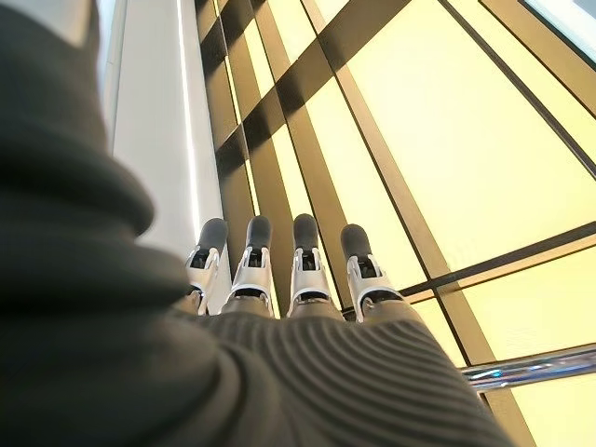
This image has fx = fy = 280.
Is point <343, 42> more remote from the camera than point <495, 255>? Answer yes or no. yes
At what distance from the camera does point <330, 33> appear? (Unit: mm) Answer in a sentence. The z-distance from the camera to point <330, 33> is 619mm.
What's the camera depth reading for point <532, 284>? (Unit: mm) Answer in a sentence. The scene depth at point <532, 284> is 342mm.
What's the 3D distance point <495, 255> to point <532, 284>? (Unit: mm) Answer in a sentence. Point <495, 255> and point <532, 284> sit about 51mm from each other.
How far is point <485, 140> from me, looking through this camera? (Unit: mm) Answer in a sentence. Point <485, 140> has a depth from the camera of 407mm.
Say the depth of point <548, 311>. (Unit: mm) Answer in a sentence. In camera coordinates, point <548, 311> has a depth of 327mm.
How far is point <463, 279> from where the picture was taken? (Unit: mm) Answer in a sentence. In this image, the depth of point <463, 279> is roughly 399mm.
